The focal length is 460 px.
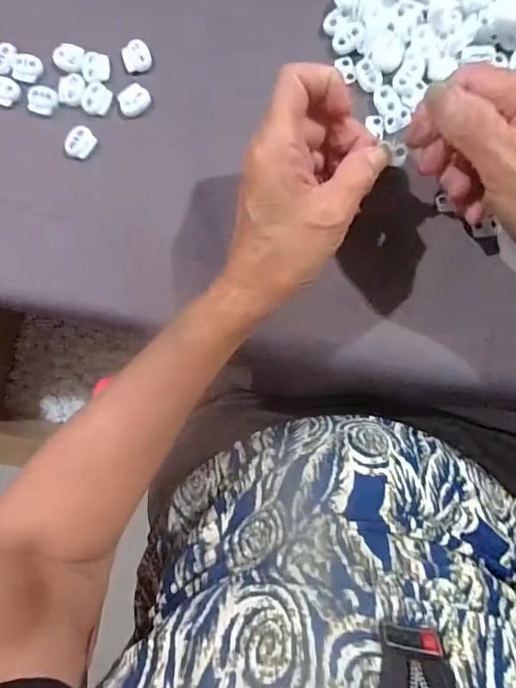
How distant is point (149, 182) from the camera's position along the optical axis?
378mm

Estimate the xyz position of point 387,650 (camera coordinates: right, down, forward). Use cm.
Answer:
(5.6, 13.3, 19.6)

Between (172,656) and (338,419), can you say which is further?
(338,419)

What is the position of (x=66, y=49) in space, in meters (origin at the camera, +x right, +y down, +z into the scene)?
(-0.138, -0.212, 0.331)

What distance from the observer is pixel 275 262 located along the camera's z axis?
0.786ft

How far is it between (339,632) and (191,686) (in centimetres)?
6.7

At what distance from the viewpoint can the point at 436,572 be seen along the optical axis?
9.61 inches

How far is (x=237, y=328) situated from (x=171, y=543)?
0.19 meters

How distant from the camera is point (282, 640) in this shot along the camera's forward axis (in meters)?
0.20

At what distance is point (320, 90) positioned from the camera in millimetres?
239

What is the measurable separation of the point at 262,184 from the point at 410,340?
5.62 inches

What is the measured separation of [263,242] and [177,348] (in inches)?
2.95

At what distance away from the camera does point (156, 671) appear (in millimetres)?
203

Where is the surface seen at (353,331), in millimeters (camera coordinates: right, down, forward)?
(64, -8, 304)

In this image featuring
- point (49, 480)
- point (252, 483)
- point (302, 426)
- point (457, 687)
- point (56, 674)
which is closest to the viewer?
point (457, 687)

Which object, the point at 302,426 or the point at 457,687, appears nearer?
the point at 457,687

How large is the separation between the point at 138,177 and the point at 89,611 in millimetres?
314

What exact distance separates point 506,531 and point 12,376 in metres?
0.81

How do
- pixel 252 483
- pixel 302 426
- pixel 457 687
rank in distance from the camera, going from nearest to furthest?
pixel 457 687 → pixel 252 483 → pixel 302 426

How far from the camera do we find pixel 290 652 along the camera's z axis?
0.19 meters

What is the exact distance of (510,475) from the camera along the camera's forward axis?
0.37 m

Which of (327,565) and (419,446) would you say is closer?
(327,565)

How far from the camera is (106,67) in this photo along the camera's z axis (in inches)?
13.00
